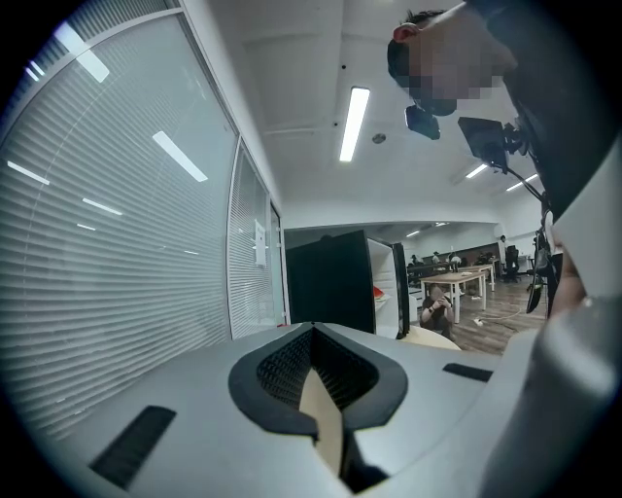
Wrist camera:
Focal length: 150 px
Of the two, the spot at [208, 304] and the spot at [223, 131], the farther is the spot at [223, 131].
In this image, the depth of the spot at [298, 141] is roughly 2.25 meters.
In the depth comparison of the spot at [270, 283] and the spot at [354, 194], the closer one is the spot at [270, 283].
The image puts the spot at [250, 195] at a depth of 1.40 meters.
